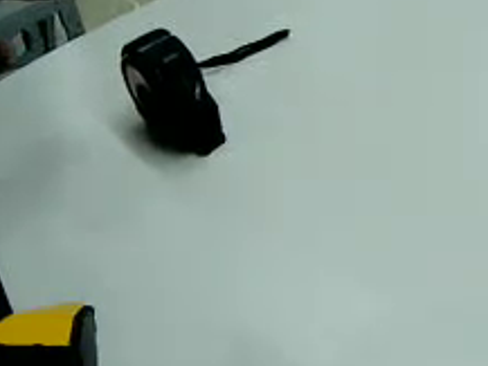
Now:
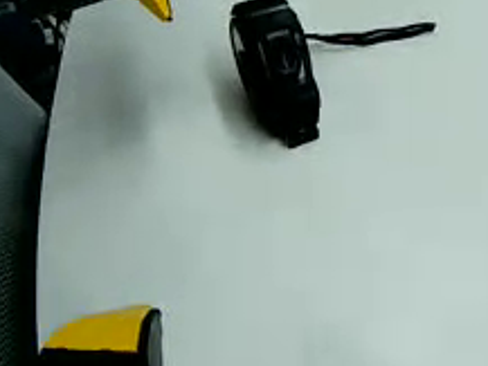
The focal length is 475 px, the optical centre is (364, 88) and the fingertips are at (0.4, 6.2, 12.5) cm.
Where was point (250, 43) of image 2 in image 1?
[148, 73]
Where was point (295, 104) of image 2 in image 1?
[198, 117]
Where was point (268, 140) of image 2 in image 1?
[180, 155]
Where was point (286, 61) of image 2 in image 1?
[184, 79]
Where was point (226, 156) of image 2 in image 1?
[146, 176]
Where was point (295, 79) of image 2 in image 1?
[192, 96]
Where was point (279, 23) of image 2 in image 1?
[170, 49]
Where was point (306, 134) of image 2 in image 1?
[214, 140]
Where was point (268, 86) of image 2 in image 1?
[168, 109]
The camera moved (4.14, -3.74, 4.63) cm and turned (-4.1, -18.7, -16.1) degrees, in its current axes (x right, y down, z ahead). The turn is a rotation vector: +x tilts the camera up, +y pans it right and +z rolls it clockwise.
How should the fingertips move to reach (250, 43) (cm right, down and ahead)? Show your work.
Same point in image 1: (148, 73)
Lens distortion: too large to triangulate
Estimated depth ≈ 31.9 cm
Right of the camera ≈ -7.8 cm
Down from the camera ≈ -3.1 cm
From the fingertips = (right, down, depth) − fingertips = (-7.8, -3.1, 31.9) − (0.4, 6.2, 12.5) = (-8.2, -9.3, 19.4) cm
Between the fingers? no
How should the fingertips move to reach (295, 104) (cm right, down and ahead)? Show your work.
Same point in image 1: (198, 117)
Lens distortion: too large to triangulate
Estimated depth ≈ 32.4 cm
Right of the camera = (x − centre x) × depth / focal length = (295 − 364) × 32.4 / 475 = -4.7 cm
Down from the camera = (y − centre y) × depth / focal length = (104 − 88) × 32.4 / 475 = 1.1 cm
From the fingertips = (right, down, depth) − fingertips = (-4.7, 1.1, 32.4) − (0.4, 6.2, 12.5) = (-5.1, -5.1, 19.9) cm
Between the fingers? no
